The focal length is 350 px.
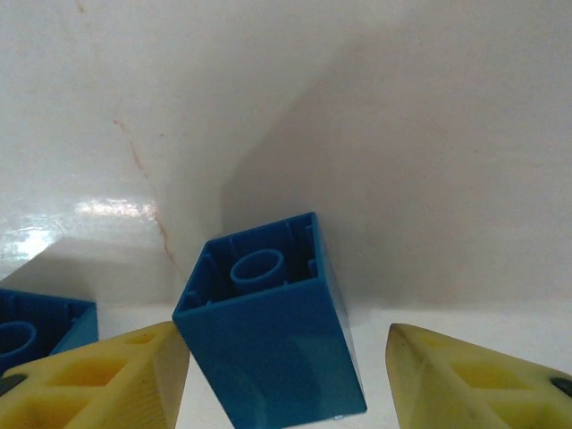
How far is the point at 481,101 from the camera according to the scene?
81 millimetres

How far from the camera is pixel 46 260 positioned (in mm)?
101

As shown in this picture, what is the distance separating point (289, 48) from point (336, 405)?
0.084 metres

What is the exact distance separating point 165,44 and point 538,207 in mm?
101

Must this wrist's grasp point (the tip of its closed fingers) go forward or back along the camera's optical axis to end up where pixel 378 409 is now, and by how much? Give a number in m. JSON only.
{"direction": "forward", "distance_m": 0.030}

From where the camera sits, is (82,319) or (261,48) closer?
(261,48)

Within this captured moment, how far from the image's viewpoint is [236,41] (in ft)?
0.252

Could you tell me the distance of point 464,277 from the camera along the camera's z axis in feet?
0.330

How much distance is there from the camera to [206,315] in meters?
0.073

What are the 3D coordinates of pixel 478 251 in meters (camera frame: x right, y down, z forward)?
(0.054, 0.010, 0.097)

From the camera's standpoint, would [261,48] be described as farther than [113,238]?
No

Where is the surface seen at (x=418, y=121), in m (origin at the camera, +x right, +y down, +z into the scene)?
(0.032, -0.022, 0.083)

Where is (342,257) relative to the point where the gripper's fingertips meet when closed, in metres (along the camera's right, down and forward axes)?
(0.015, -0.022, 0.005)

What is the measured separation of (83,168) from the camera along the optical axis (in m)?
0.089

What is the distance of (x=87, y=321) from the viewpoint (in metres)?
0.102

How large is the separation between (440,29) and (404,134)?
0.023 meters

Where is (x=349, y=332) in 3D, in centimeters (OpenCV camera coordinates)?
(1.9, 3.3, 9.9)

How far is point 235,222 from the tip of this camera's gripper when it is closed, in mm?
35

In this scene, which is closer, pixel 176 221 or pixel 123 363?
pixel 123 363

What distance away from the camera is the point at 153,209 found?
94 millimetres

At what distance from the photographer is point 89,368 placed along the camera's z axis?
0.072m

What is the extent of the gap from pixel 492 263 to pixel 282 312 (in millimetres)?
65

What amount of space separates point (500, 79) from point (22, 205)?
124 millimetres

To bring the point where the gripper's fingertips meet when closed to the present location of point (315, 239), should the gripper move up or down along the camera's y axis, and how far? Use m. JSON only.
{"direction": "up", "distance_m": 0.028}
